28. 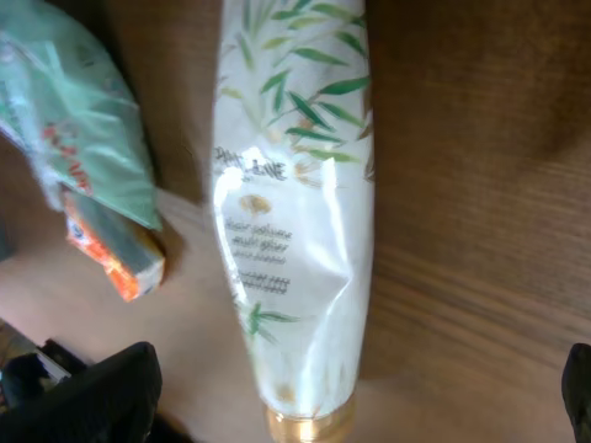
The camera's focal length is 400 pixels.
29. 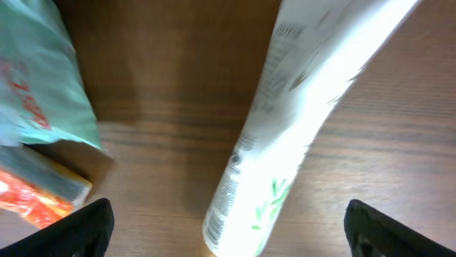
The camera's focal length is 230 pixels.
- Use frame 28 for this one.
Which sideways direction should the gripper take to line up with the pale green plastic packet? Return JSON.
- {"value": "left"}
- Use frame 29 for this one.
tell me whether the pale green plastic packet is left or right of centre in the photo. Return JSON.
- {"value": "left"}
